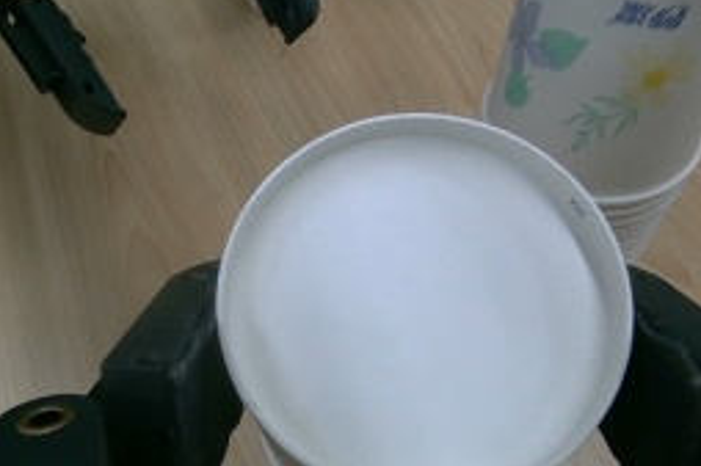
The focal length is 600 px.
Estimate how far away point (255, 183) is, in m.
0.317
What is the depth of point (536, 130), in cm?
17.5
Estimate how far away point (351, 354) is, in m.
0.080
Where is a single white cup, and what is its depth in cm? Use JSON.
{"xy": [426, 312], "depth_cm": 8.2}
